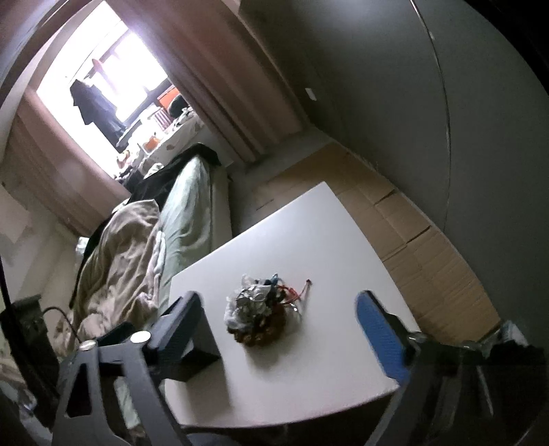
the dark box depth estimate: 11.0 inches
